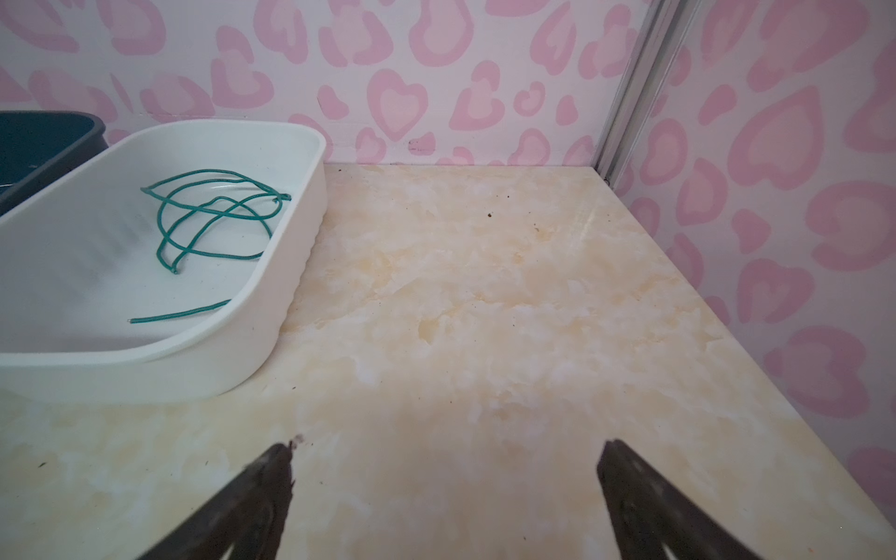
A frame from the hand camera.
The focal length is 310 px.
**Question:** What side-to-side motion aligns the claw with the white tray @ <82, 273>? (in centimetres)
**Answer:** 25.2 centimetres left

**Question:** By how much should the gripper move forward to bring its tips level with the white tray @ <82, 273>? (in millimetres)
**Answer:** 140 millimetres

